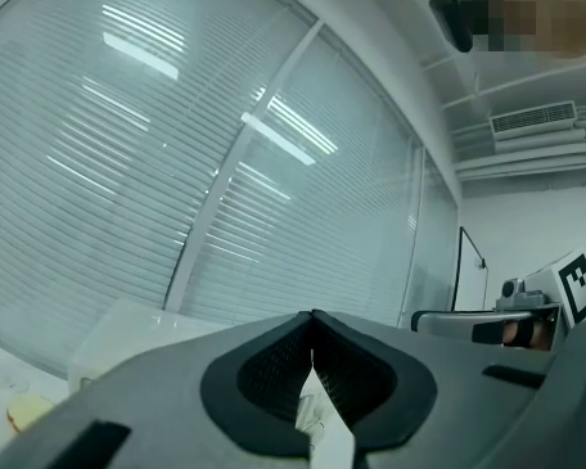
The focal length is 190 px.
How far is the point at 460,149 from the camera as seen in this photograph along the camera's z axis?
176.8cm

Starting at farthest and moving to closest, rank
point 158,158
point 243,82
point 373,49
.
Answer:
1. point 373,49
2. point 243,82
3. point 158,158

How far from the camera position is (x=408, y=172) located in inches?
40.92

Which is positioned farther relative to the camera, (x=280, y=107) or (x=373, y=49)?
(x=373, y=49)

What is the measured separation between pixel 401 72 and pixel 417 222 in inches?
45.35

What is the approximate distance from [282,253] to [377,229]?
497 mm

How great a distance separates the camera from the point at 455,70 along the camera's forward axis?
44.44 inches

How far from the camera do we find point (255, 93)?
1.643 ft

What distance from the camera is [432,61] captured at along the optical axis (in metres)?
1.180

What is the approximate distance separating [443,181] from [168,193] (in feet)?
6.683

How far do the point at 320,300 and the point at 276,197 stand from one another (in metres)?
0.383

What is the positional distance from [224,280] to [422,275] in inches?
48.33

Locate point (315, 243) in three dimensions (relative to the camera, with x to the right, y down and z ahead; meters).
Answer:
(0.075, 0.031, 0.645)

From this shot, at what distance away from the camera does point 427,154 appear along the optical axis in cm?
125.4

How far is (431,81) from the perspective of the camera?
1366 millimetres

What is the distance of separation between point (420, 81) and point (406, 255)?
1655mm

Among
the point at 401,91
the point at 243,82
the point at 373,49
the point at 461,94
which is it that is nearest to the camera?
the point at 243,82

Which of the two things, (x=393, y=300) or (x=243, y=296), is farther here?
(x=393, y=300)

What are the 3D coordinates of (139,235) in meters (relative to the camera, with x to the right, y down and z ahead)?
(-0.341, 0.009, 0.372)

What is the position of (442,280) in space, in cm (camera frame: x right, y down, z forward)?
(129.0, 42.9, 141.6)

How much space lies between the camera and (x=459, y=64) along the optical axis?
41.88 inches

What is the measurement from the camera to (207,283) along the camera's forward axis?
1.512ft

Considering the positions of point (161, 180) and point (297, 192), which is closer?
point (161, 180)
